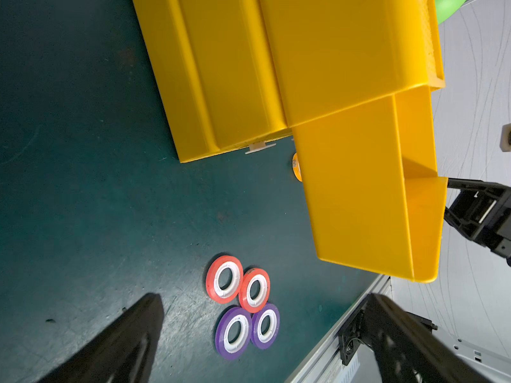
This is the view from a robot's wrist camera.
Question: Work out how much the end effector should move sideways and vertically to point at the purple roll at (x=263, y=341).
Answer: 0.00 metres to the left, 0.23 metres down

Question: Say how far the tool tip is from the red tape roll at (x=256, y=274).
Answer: ~0.21 metres

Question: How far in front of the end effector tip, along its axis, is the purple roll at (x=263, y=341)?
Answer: ~0.11 metres

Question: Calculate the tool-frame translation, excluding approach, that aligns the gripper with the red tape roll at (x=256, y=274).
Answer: 0.01 metres to the left, 0.15 metres down

